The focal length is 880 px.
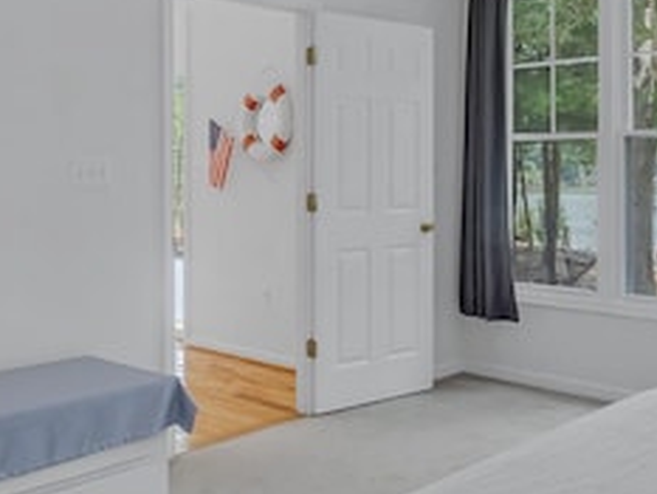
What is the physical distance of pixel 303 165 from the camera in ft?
14.7

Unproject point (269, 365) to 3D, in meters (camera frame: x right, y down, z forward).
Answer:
(-0.34, 0.74, 5.76)

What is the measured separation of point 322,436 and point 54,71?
1980 mm

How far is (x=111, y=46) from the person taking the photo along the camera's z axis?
375cm

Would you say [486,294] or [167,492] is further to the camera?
[486,294]

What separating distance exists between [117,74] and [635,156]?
2.62m

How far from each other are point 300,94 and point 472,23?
1245 mm

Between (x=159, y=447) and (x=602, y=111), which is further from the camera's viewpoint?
(x=602, y=111)

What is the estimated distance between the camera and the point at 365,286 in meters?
4.66

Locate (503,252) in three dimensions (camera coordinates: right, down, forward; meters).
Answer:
(1.01, 0.03, 4.95)

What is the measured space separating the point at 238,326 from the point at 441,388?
1.59m

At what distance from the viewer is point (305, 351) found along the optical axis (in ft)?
14.9

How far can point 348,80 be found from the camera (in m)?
4.52

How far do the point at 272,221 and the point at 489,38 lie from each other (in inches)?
71.3

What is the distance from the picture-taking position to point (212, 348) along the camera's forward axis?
6.23m

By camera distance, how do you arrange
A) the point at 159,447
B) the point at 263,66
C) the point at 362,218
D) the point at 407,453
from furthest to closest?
the point at 263,66 → the point at 362,218 → the point at 407,453 → the point at 159,447

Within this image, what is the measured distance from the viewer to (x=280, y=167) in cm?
561

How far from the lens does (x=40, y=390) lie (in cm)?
318

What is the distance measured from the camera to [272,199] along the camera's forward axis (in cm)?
570

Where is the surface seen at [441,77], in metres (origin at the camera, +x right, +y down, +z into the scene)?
(0.68, -1.01, 5.13)

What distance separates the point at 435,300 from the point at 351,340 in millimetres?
781

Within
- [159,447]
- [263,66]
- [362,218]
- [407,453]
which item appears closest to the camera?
[159,447]

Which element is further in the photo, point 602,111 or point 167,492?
point 602,111
